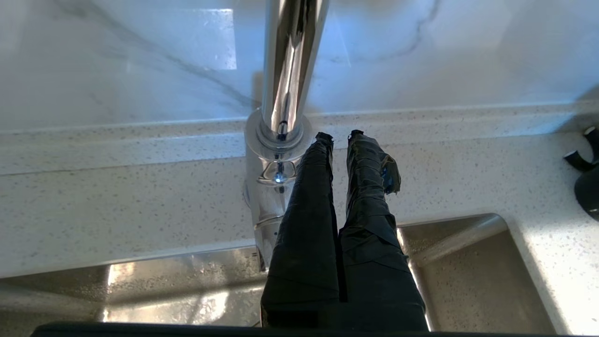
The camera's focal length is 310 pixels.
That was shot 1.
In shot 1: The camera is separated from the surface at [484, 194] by 32.0 centimeters.
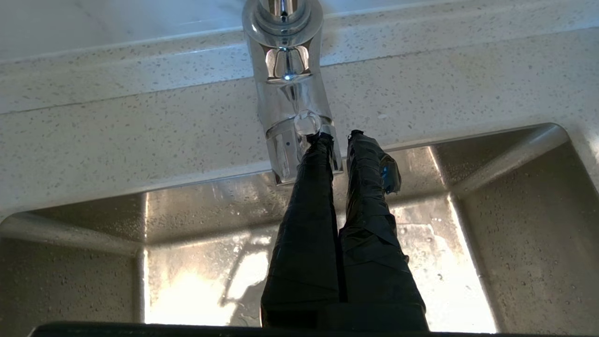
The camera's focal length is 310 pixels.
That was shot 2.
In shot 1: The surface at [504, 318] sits 32.8 centimeters from the camera.
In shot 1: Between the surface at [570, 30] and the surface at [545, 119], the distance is 11.7 centimeters.
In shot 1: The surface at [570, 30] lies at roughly 24.7 centimeters from the camera.
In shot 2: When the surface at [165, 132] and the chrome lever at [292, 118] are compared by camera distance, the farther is the surface at [165, 132].
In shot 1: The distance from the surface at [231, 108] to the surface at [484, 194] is 27.2 centimeters.
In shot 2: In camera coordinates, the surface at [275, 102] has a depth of 18.8 centimeters.
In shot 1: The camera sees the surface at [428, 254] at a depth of 43.6 centimeters.
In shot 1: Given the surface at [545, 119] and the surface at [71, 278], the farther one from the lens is the surface at [545, 119].
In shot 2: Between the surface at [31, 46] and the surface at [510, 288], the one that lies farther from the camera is the surface at [510, 288].
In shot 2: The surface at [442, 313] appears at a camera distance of 40.0 centimeters.
